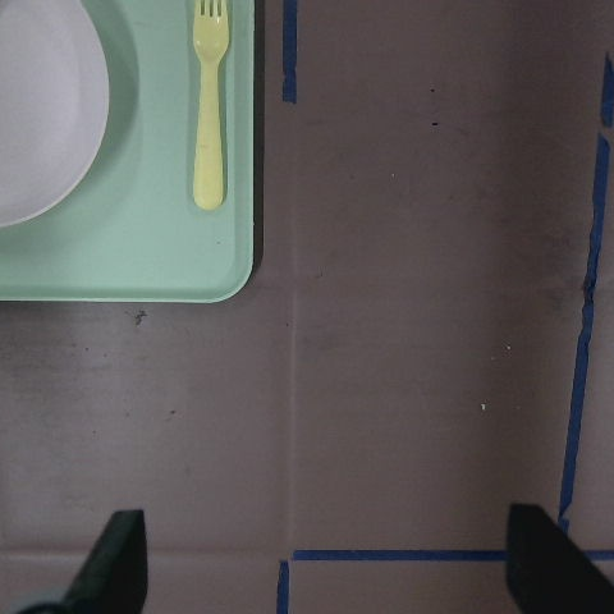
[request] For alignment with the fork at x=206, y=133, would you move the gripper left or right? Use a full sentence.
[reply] From the hand's current position, the fork at x=206, y=133 is to the left.
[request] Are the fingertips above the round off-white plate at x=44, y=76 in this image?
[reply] No.
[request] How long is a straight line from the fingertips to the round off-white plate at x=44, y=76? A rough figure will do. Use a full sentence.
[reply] The distance from the fingertips to the round off-white plate at x=44, y=76 is 395 mm.
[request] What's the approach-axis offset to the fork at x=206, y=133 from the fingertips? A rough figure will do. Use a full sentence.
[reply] Counting only the direction the gripper points, the fork at x=206, y=133 is ahead of the jaw tips by 291 mm.
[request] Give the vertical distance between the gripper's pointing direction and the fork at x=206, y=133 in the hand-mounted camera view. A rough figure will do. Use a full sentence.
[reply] In the wrist camera image, the vertical offset of the fork at x=206, y=133 from the gripper's pointing line is 157 mm up.
